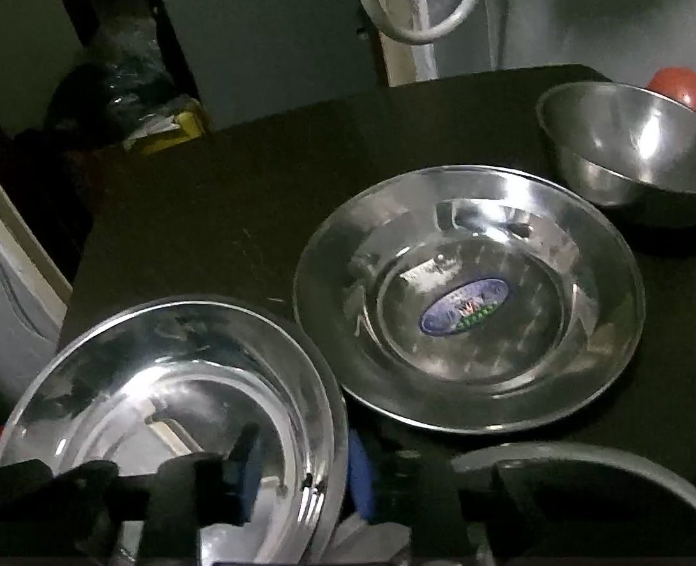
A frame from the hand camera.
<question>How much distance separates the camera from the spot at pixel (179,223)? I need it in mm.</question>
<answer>The depth is 317 millimetres.</answer>
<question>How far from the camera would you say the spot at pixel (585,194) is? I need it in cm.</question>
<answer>Close to 22.4 centimetres.</answer>
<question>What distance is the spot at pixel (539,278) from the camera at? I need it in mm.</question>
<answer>About 224 millimetres.</answer>
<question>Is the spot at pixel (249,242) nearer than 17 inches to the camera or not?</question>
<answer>Yes</answer>
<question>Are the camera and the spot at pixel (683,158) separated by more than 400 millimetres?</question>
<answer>No</answer>
